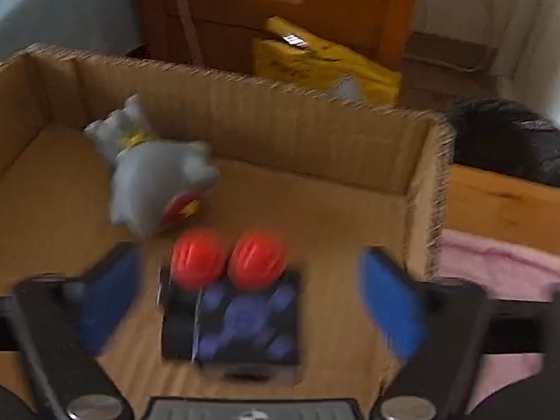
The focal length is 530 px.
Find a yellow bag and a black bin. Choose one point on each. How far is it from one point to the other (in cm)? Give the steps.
Yellow bag: at (320, 65), depth ≈ 85.4 cm
Black bin: at (519, 142), depth ≈ 79.8 cm
Difference in the image plane ≈ 35.3 cm
Depth difference = 85.4 - 79.8 = 5.6 cm
Distance = √(difference in the image plane² + depth difference²) = √(35.3² + 5.6²) = 35.7 cm
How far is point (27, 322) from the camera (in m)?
0.076
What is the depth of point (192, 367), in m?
0.222
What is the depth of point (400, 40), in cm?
84.3
